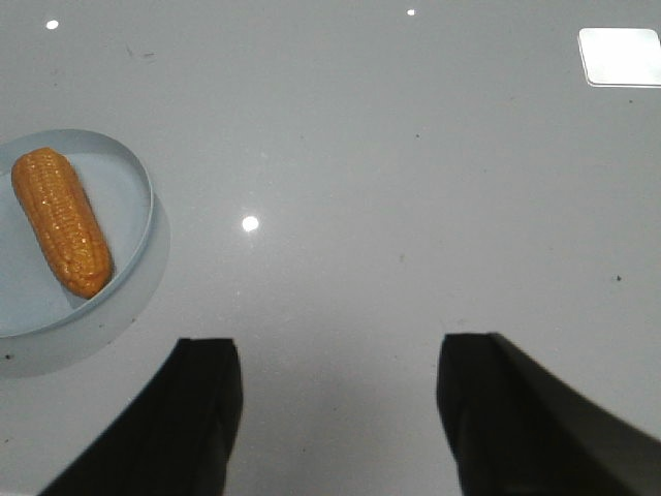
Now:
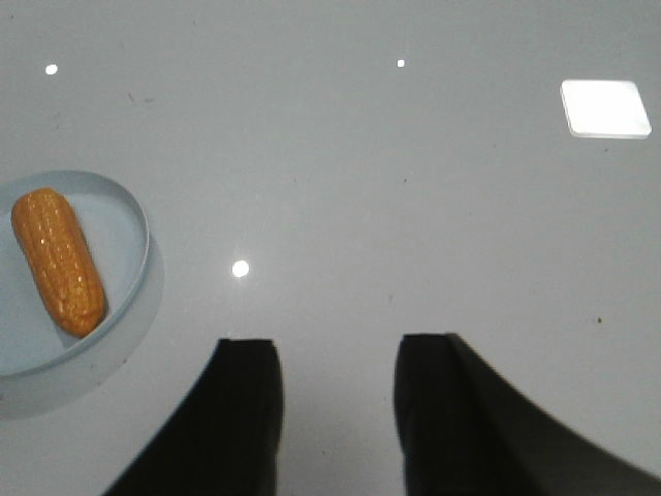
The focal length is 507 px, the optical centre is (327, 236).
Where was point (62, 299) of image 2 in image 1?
[67, 260]
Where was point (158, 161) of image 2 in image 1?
[160, 119]
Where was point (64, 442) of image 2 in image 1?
[75, 402]
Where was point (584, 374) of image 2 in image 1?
[599, 331]
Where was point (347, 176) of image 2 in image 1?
[356, 131]
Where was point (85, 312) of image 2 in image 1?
[90, 273]
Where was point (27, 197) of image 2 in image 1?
[26, 158]
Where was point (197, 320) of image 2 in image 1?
[205, 280]
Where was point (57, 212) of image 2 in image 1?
[57, 172]
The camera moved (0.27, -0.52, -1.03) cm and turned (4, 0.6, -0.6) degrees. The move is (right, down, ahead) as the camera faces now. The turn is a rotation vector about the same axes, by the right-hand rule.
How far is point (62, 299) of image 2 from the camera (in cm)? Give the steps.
Match in image 1: (67, 260)
Lens distortion: small
Without the rotation = (67, 260) rotated by (-4, -0.6, 0.6) degrees = (58, 293)
Disparity in y = 293 - 299 = -6 px, too small to triangulate
Depth by eye ~ 36.4 cm
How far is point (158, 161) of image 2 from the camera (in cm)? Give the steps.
Match in image 1: (160, 119)
Lens distortion: small
Without the rotation = (160, 119) rotated by (-4, -0.6, 0.6) degrees = (157, 154)
Disparity in y = 154 - 161 = -7 px, too small to triangulate
Depth by eye ~ 47.9 cm
